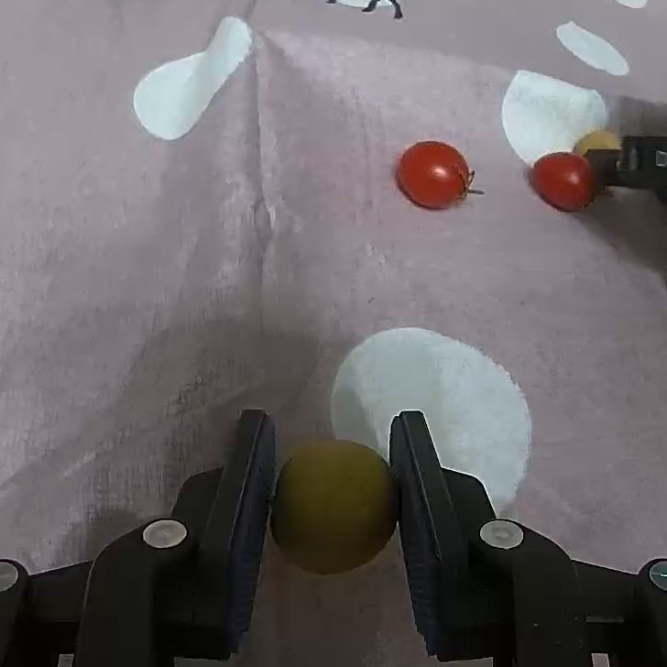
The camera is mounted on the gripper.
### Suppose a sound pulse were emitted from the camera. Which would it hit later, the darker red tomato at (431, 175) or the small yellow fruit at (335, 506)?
the darker red tomato

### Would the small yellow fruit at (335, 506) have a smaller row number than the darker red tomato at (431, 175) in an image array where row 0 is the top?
no

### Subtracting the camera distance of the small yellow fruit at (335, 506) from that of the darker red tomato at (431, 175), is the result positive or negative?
positive

